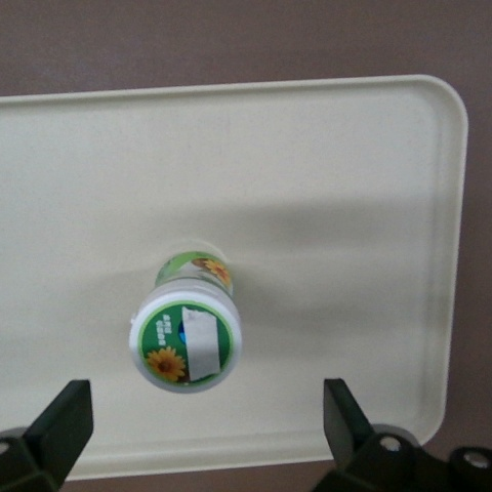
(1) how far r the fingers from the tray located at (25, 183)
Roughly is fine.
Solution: 18 centimeters
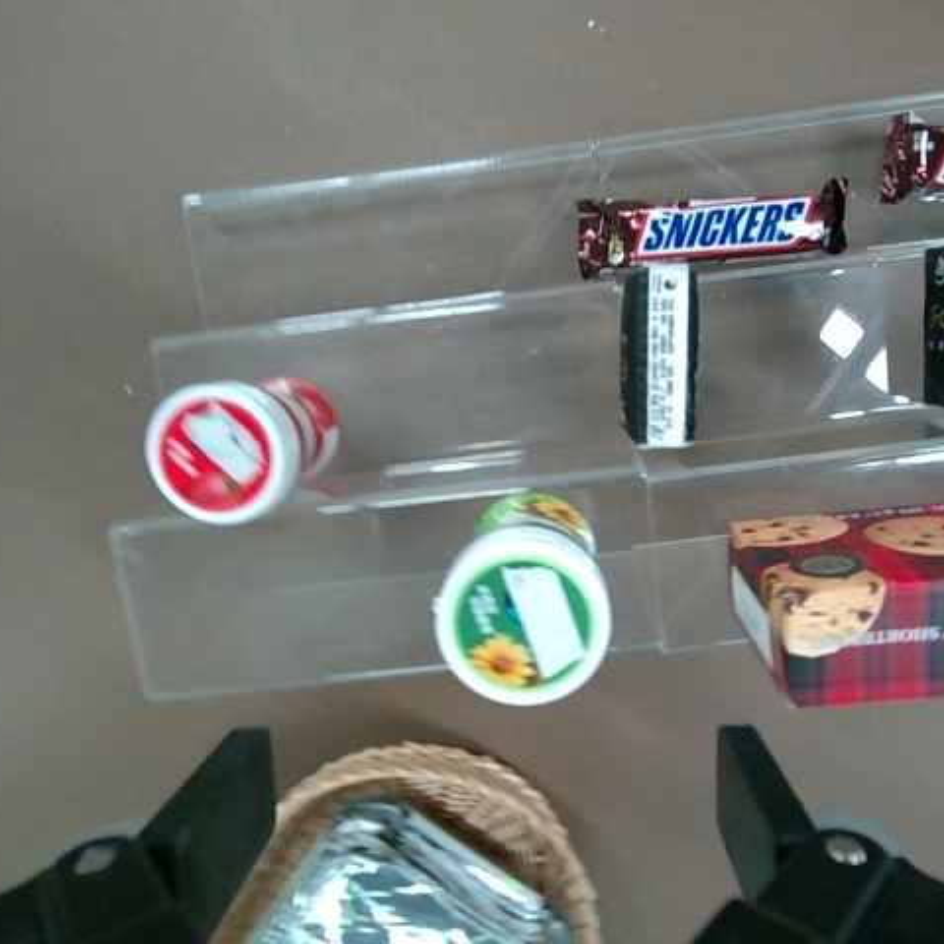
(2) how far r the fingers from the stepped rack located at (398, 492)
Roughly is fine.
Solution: 18 centimeters
